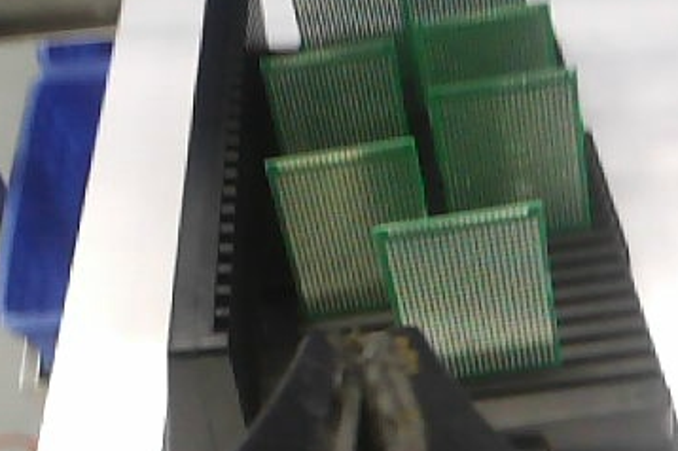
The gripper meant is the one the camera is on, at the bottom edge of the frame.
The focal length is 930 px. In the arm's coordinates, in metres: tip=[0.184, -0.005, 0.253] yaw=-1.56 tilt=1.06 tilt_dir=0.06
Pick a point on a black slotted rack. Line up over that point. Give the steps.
Black slotted rack: pixel (216, 338)
Spot straight below the gripper: below the image
Gap right in the image: about -0.052 m
Gap up in the image: about 0.102 m
Image right, in the arm's axes = (cos(yaw), sin(yaw)) = (cos(-1.56), sin(-1.56)) = (0.011, -1.000)
Image up, in the arm's axes = (-sin(yaw), cos(yaw)) = (1.000, 0.011)
Move = gap right * image right + gap up * image up = -0.052 * (0.011, -1.000) + 0.102 * (1.000, 0.011) = (0.101, 0.053) m
Target = tip + move = (0.184, -0.005) + (0.101, 0.053) = (0.285, 0.048) m
Distance to move = sqrt(0.101^2 + 0.053^2) = 0.114 m
Lined up to begin with (within 0.02 m)? 0.114 >= 0.02, so no
